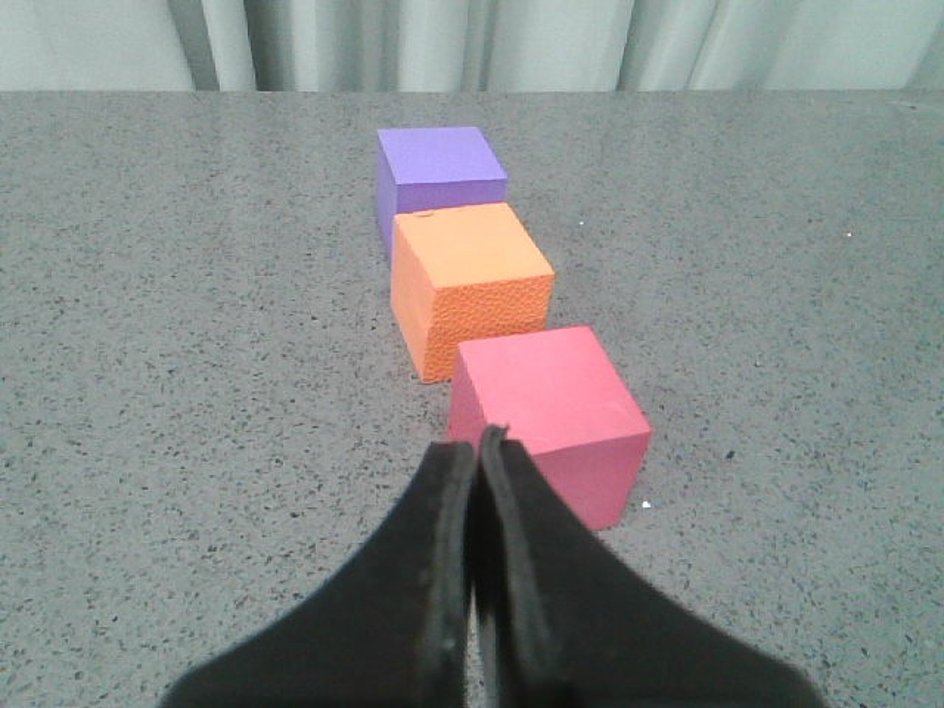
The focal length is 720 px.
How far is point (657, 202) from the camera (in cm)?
49.9
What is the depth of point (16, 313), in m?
0.359
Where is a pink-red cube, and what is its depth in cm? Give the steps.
Location: (555, 413)
Edges: (461, 345), (642, 461)
Apparent size = √((642 - 461)² + (461 - 345)²) = 215 px
True size ≈ 8.1 cm
Depth = focal length · true size / apparent size = 720 · 8.1 / 215 = 27.1 cm
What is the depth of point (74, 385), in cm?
32.7
